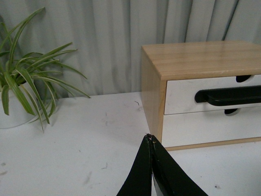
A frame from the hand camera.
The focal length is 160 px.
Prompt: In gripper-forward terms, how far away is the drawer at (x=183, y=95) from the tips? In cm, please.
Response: approximately 21.0 cm

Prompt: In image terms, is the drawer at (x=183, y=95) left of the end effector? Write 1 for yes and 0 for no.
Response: 0

